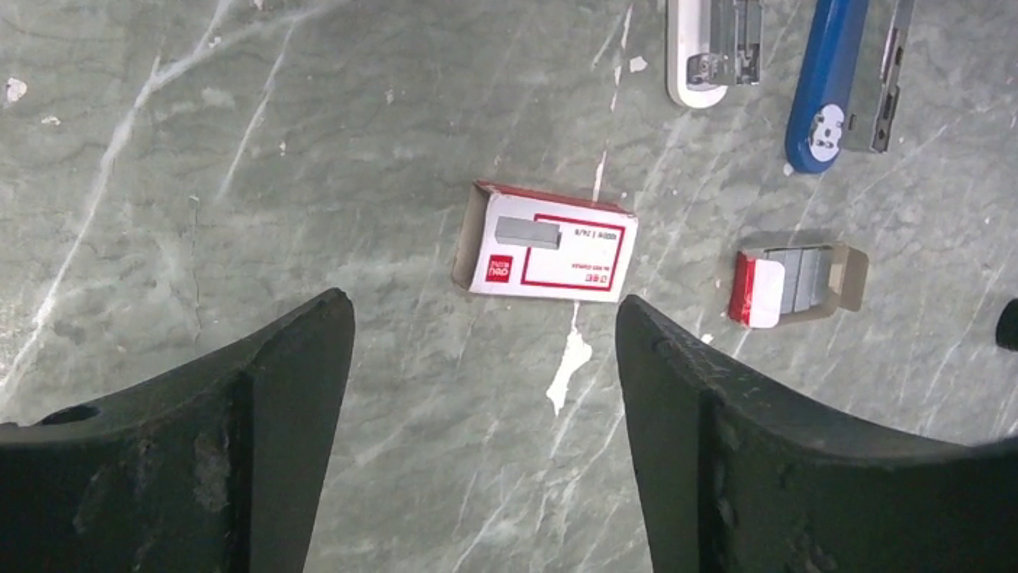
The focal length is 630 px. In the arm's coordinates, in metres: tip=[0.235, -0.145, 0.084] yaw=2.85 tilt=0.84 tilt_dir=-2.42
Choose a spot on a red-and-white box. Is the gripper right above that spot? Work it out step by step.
Red-and-white box: pixel (545, 242)
Where the gripper would land: (374, 238)
Offset right in the picture ≈ 0.060 m
Offset up in the picture ≈ -0.005 m
Picture right, in the arm's axes = (cos(yaw), sin(yaw)) = (cos(2.85), sin(2.85)) = (-0.958, 0.287)
Picture up, in the arm's axes = (-sin(yaw), cos(yaw)) = (-0.287, -0.958)
Move = offset right * picture right + offset up * picture up = 0.060 * (-0.958, 0.287) + (-0.005) * (-0.287, -0.958) = (-0.056, 0.022) m
Goal = tip + move = (0.235, -0.145) + (-0.056, 0.022) = (0.179, -0.123) m
Length of the move = sqrt((-0.056)^2 + 0.022^2) = 0.060 m
Lined up (within 0.02 m)? 0.060 >= 0.02, so no
